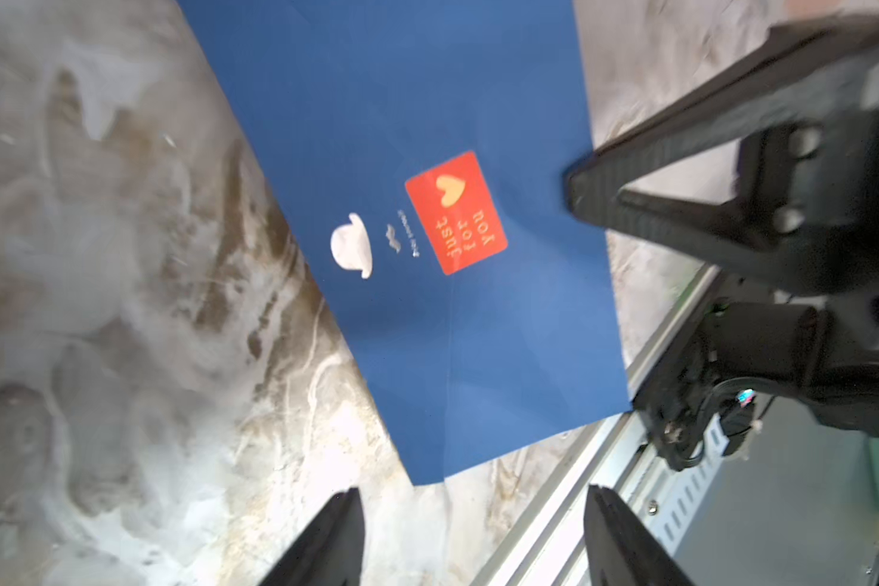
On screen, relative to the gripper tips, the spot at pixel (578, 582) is lower.
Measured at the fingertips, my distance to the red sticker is 8.9 centimetres.
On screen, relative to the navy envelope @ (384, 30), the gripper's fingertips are lower.
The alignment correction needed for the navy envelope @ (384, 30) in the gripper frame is 2.6 centimetres left and 9.6 centimetres up.
